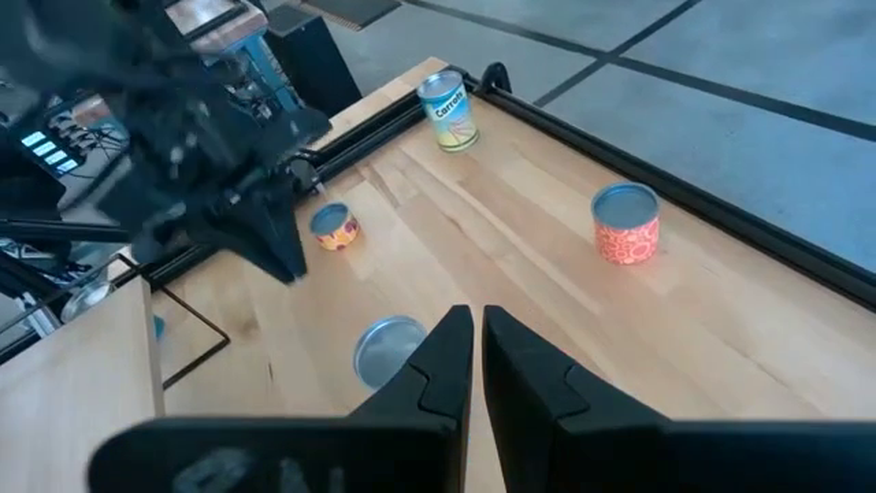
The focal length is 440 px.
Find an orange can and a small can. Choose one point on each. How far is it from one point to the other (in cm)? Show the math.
Orange can: pixel (333, 223), depth ≈ 61.5 cm
Small can: pixel (442, 95), depth ≈ 61.8 cm
Difference in the image plane ≈ 23.7 cm
Depth difference = 61.8 - 61.5 = 0.3 cm
Total distance = sqrt(difference in the image plane^2 + depth difference^2) = sqrt(23.7^2 + 0.3^2) = 23.7 cm
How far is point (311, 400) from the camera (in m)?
0.478
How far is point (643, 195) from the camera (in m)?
0.440
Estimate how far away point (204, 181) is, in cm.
29.6
